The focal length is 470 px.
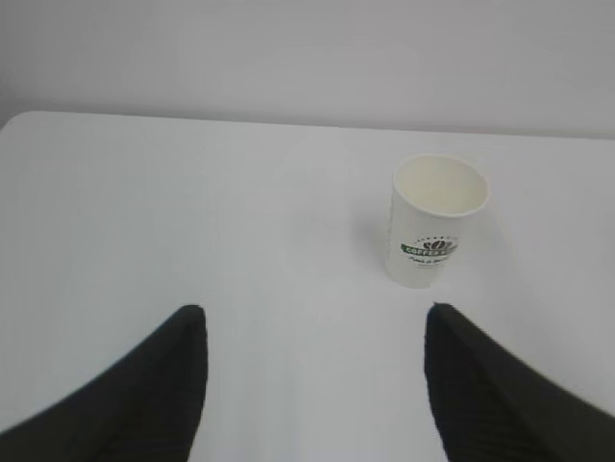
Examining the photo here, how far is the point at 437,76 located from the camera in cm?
65.5

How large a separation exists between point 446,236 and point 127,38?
18.88 inches

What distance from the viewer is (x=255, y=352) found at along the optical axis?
1.378ft

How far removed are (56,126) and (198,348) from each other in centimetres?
63.7

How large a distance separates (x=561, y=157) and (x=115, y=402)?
2.372ft

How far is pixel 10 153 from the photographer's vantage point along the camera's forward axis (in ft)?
1.948

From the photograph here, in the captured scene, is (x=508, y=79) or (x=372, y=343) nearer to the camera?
(x=372, y=343)

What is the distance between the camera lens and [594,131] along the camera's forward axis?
720 mm

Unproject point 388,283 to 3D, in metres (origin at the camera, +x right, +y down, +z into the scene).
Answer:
(0.084, 0.070, 0.489)

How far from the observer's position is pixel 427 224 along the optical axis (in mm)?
408

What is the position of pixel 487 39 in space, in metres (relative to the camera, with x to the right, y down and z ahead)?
(0.233, -0.227, 0.617)

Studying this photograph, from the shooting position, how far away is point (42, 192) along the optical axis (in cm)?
54.7

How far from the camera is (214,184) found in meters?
0.580

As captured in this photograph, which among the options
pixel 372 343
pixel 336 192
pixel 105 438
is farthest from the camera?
pixel 336 192

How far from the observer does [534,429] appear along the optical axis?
0.068 metres

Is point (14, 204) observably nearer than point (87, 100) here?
Yes

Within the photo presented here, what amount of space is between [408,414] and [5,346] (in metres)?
0.346

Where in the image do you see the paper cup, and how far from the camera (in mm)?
(438,219), 399 mm
